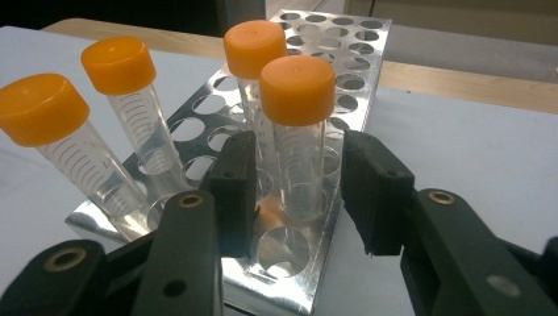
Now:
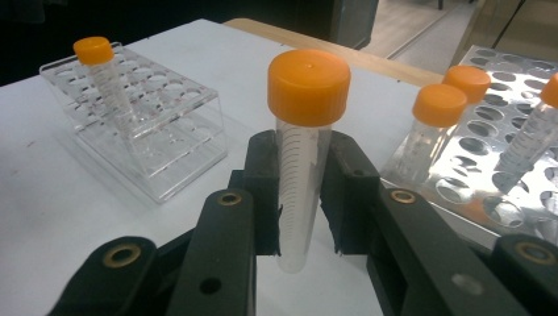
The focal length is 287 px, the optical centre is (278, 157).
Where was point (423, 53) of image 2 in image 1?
hidden
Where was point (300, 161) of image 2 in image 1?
moved
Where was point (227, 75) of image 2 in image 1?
hidden
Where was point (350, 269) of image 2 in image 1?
out of view
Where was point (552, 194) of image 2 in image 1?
hidden
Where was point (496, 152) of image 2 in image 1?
hidden
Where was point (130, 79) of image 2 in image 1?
out of view
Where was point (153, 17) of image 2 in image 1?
out of view
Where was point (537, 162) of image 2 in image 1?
hidden
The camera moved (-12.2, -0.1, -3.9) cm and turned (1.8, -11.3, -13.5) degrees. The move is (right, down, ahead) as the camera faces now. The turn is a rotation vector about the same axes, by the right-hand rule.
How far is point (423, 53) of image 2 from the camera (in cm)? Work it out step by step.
In image 1: hidden, so can't triangulate
Estimated depth ≈ 213.6 cm
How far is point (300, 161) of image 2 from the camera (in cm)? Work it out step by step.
In image 1: it moved, so can't triangulate
Estimated depth ≈ 8.1 cm
